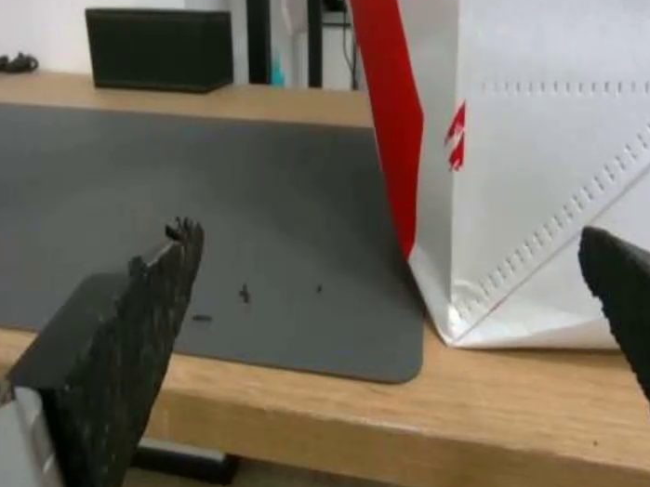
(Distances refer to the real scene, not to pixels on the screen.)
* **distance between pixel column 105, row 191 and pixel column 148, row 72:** 47 centimeters
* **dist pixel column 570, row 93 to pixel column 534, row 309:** 9 centimeters
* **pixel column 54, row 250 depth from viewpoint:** 38 centimeters
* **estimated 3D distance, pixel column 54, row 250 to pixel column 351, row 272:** 24 centimeters
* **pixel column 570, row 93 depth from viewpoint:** 22 centimeters
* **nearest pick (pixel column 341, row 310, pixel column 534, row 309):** Pixel column 534, row 309
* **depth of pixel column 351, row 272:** 35 centimeters
